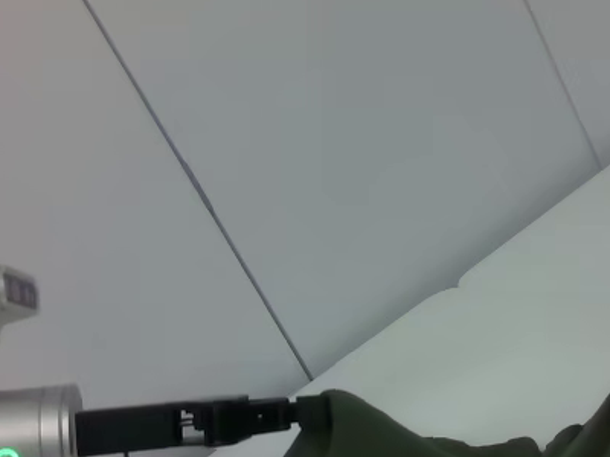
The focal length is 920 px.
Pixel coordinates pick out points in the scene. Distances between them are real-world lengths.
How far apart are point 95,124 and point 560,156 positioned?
47.2 cm

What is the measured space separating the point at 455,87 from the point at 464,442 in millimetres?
424

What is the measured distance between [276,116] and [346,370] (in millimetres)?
237

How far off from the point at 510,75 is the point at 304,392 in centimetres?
37.7

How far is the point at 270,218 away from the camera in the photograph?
33.08 inches

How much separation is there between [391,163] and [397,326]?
156mm

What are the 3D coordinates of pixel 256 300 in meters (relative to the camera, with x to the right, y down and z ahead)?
(-0.044, 0.066, 0.838)

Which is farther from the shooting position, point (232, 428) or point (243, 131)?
point (243, 131)

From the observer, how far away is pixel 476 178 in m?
0.920

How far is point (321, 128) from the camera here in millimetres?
854

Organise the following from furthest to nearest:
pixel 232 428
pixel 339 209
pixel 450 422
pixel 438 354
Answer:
pixel 339 209, pixel 438 354, pixel 450 422, pixel 232 428

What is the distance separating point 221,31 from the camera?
81.5 centimetres

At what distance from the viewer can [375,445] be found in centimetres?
49.3

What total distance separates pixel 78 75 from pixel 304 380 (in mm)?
334

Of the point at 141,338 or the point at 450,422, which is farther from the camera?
the point at 141,338

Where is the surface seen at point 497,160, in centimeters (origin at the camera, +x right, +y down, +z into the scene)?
(19.4, -6.8, 92.8)

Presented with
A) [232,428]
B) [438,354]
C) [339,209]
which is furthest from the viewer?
[339,209]

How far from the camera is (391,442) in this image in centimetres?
49.4

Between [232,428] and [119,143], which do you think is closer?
[232,428]

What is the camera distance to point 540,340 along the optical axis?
2.191 feet

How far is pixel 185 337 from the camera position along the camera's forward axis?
814 mm

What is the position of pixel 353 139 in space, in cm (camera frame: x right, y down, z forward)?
(4.5, -8.3, 86.6)

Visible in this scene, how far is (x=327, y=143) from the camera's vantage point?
2.812ft
